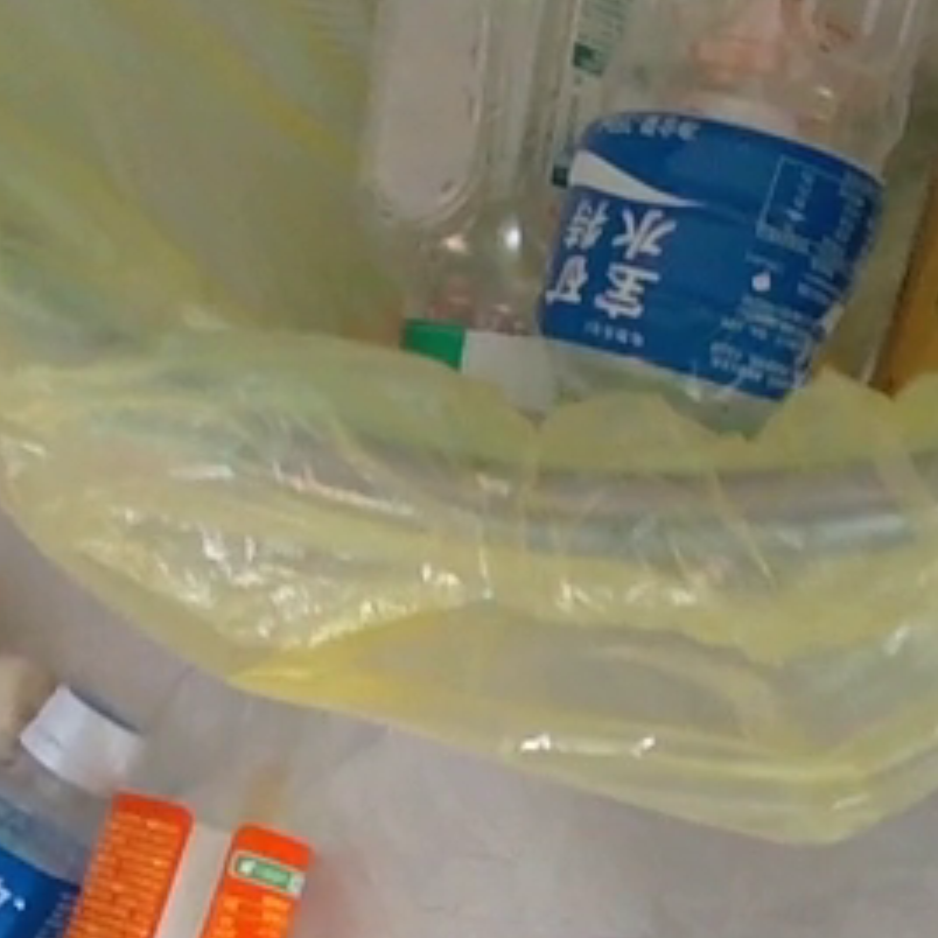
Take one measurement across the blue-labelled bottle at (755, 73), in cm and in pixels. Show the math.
Physical span ≈ 5.9 cm
Edges: (623, 42), (906, 110)
Span in the image = √((906 − 623)² + (110 − 42)²) = 291 px
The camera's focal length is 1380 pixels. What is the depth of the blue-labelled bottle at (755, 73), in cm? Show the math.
Distance = focal length × physical span ÷ span in the image = 1380 × 5.9 ÷ 291 = 28.0 cm
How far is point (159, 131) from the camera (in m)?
0.239
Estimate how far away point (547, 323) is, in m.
0.285
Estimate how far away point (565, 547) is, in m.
0.131
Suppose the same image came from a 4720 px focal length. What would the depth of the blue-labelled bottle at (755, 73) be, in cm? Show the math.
Distance = focal length × physical span ÷ span in the image = 4720 × 5.9 ÷ 291 = 95.7 cm
